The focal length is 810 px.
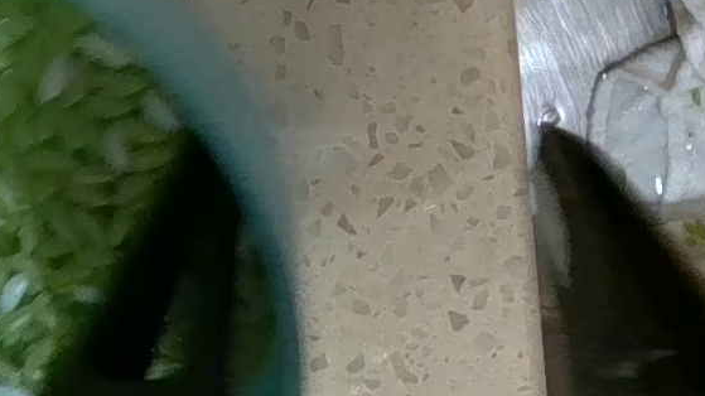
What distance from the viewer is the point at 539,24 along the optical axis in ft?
1.15

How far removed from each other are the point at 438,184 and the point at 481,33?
27 mm

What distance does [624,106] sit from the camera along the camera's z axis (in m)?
0.35

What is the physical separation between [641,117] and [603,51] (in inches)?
1.30

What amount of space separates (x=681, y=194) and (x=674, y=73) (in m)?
0.05

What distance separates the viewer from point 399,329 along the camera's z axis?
0.493 feet

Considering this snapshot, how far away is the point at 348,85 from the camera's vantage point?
0.460ft

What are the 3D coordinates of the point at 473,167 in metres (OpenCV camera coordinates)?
(0.021, -0.006, 0.143)

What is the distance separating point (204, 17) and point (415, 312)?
6.5 cm

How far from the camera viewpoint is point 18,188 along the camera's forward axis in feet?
0.45

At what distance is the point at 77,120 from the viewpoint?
0.443 ft

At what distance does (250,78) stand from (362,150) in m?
0.02

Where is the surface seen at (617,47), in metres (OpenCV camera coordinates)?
(0.112, -0.065, 0.349)

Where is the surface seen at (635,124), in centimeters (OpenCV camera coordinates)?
(12.1, -3.2, 35.4)

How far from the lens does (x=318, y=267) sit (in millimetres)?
147

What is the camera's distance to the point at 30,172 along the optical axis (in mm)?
136

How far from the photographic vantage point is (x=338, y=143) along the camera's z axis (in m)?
0.14
